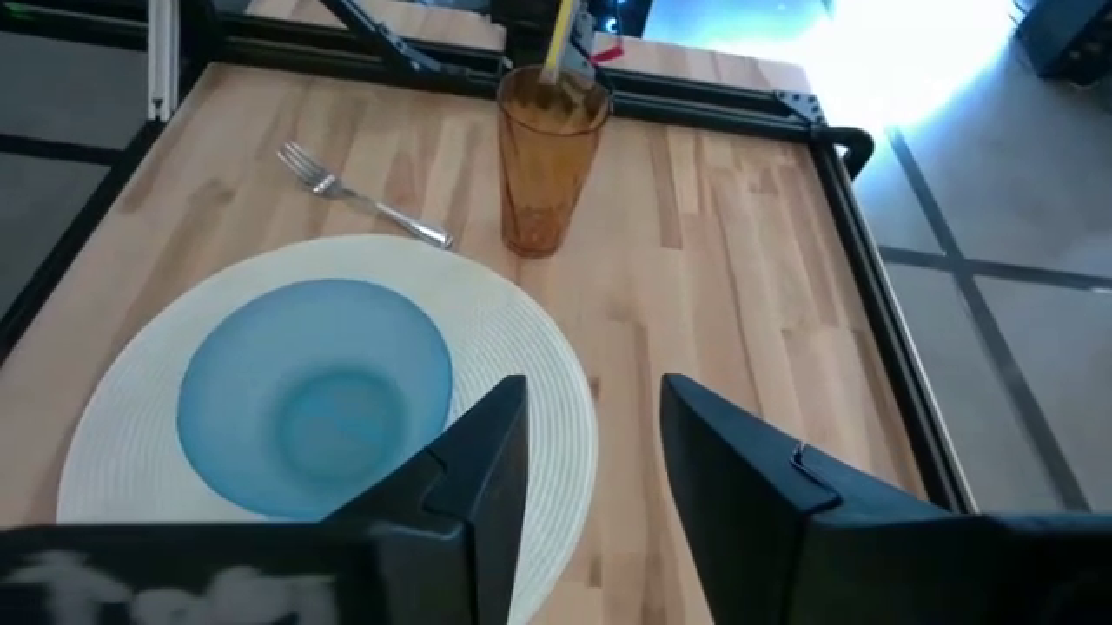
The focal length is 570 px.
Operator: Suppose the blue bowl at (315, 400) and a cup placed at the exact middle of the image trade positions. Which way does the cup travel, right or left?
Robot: Left
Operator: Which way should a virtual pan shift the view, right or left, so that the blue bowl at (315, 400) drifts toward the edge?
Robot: Right
